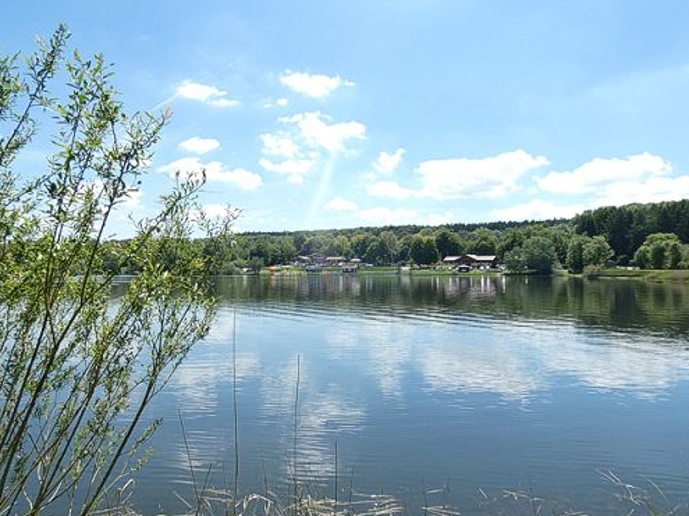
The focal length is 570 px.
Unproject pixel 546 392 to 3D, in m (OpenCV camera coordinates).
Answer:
(7.48, 5.01, 21.34)

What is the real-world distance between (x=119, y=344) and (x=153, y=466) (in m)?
10.1

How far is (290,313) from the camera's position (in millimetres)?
49050

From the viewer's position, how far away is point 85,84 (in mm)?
3250

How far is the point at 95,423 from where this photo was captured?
14.6 feet

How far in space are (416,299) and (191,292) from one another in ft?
207

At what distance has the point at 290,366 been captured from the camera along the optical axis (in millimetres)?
25550

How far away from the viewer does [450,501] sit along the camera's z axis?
38.3 feet

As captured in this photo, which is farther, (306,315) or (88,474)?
(306,315)

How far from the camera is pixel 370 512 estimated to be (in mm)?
10552

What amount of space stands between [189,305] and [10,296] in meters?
1.31

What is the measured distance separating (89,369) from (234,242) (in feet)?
4.82

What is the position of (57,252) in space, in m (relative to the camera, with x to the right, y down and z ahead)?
(-1.91, -0.04, 3.70)

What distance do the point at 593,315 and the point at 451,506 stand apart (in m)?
40.3

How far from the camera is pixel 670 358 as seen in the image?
27529mm

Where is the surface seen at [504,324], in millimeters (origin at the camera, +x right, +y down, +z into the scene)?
(11469, 4794, 41090)

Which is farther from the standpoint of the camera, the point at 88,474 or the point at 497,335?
the point at 497,335

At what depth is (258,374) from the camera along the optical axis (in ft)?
77.9

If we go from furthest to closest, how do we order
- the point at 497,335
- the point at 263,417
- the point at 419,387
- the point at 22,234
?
the point at 497,335 → the point at 419,387 → the point at 263,417 → the point at 22,234

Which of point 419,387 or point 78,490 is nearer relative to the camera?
point 78,490

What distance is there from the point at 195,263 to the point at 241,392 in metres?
17.3

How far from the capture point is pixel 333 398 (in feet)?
66.4

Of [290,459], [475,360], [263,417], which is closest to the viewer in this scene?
[290,459]
